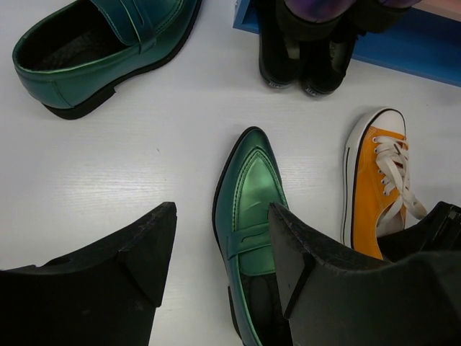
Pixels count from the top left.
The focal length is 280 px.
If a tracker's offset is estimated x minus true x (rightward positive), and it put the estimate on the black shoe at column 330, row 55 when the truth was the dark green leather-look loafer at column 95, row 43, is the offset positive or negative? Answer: positive
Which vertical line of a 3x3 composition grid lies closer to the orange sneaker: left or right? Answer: right
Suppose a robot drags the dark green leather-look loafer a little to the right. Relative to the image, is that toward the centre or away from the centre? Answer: toward the centre
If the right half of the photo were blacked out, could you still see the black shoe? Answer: no
